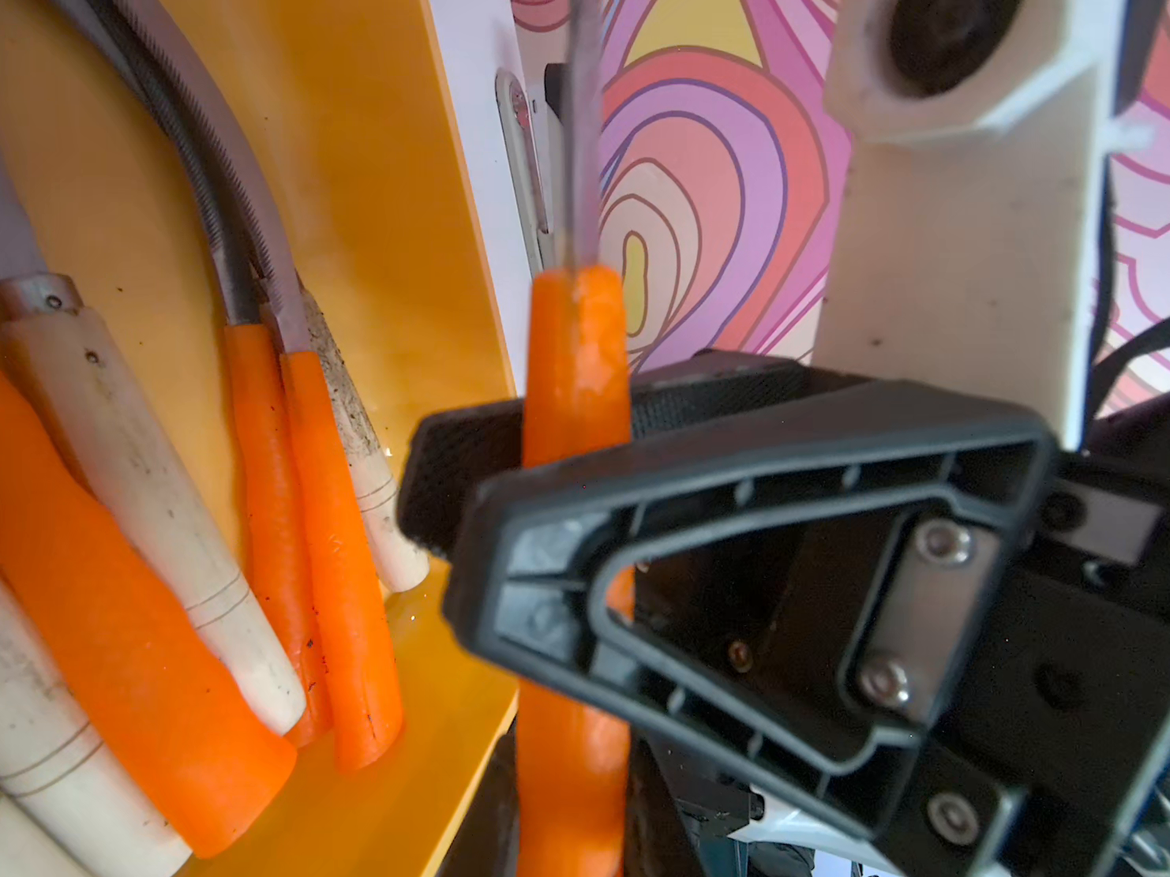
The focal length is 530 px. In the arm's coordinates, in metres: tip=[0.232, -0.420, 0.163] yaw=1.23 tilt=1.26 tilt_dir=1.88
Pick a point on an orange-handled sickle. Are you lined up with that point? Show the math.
Orange-handled sickle: pixel (158, 695)
Spot straight below the gripper: (562, 766)
Gap right in the picture ≈ -0.001 m
Gap up in the picture ≈ 0.002 m
Picture right, in the arm's axes = (cos(yaw), sin(yaw)) = (cos(1.23), sin(1.23)) = (0.334, 0.942)
Picture up, in the arm's axes = (-sin(yaw), cos(yaw)) = (-0.942, 0.334)
Move = gap right × picture right + gap up × picture up = -0.001 × (0.334, 0.942) + 0.002 × (-0.942, 0.334) = (-0.002, 0.000) m
New position = tip + move = (0.232, -0.420) + (-0.002, 0.000) = (0.230, -0.420) m
Length of the move = √((-0.002)² + 0.000²) = 0.002 m
Lined up (within 0.02 m)? 0.002 < 0.02, so yes
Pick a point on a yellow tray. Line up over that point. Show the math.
Yellow tray: pixel (331, 73)
Spot straight below the gripper: (562, 766)
Gap right in the picture ≈ 0.042 m, ignoring height (the point only appears left of the landing spot because of the viewpoint)
Gap up in the picture ≈ 0.208 m
Picture right, in the arm's axes = (cos(yaw), sin(yaw)) = (cos(1.23), sin(1.23)) = (0.334, 0.942)
Picture up, in the arm's axes = (-sin(yaw), cos(yaw)) = (-0.942, 0.334)
Move = gap right × picture right + gap up × picture up = 0.042 × (0.334, 0.942) + 0.208 × (-0.942, 0.334) = (-0.182, 0.109) m
New position = tip + move = (0.232, -0.420) + (-0.182, 0.109) = (0.050, -0.311) m
Length of the move = √((-0.182)² + 0.109²) = 0.212 m
Lined up to begin with (within 0.02 m)? 0.212 ≥ 0.02, so no
